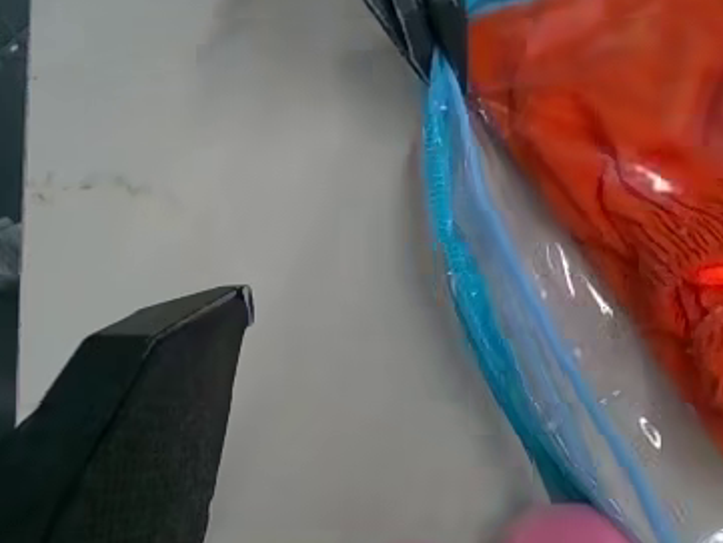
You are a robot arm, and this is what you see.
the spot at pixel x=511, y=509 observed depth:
22.0cm
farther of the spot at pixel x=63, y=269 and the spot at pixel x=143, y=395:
the spot at pixel x=63, y=269
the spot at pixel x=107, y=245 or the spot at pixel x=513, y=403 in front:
the spot at pixel x=513, y=403
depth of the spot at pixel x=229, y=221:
28.5cm
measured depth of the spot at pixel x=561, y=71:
26.7cm
